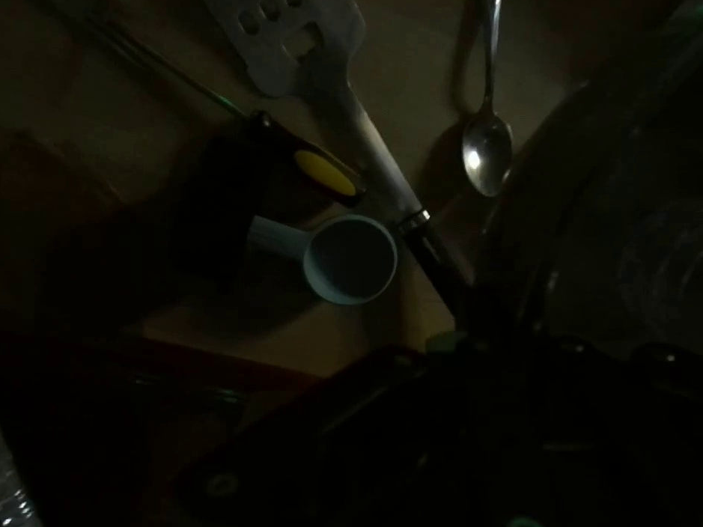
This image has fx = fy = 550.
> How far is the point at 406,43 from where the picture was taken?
About 0.388m
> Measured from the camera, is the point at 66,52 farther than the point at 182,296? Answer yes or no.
No
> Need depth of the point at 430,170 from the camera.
About 0.421m
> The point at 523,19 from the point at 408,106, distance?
About 0.104m
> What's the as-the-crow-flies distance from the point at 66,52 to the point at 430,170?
About 0.258m
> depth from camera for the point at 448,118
About 0.409m
